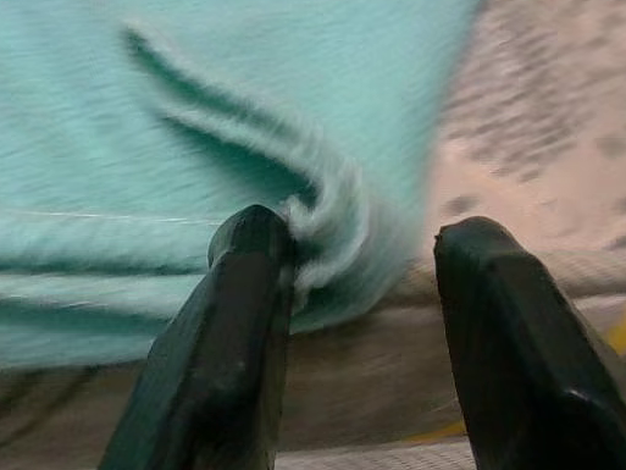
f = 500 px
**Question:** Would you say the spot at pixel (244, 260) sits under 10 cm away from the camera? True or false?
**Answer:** True.

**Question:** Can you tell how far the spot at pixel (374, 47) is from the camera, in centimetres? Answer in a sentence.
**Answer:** Seen from the camera, the spot at pixel (374, 47) lies at a depth of 14.5 cm.

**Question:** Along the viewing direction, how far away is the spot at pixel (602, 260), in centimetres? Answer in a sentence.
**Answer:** The image puts the spot at pixel (602, 260) at a depth of 12.7 cm.

